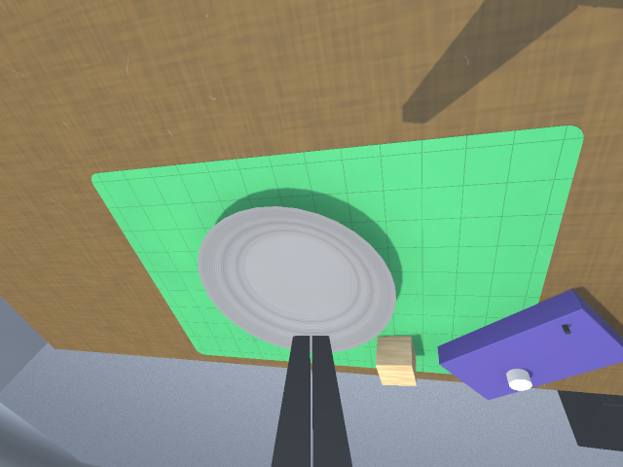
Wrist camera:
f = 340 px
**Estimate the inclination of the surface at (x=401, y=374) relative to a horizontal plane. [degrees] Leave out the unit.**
0

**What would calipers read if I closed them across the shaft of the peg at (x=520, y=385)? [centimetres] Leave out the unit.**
1.9

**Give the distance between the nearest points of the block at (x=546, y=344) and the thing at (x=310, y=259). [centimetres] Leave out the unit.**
7.2

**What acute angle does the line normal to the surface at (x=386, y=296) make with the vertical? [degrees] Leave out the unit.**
26

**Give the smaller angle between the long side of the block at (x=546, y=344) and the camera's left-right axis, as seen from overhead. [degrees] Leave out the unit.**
52

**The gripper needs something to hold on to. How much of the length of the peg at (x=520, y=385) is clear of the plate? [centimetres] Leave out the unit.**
1.1

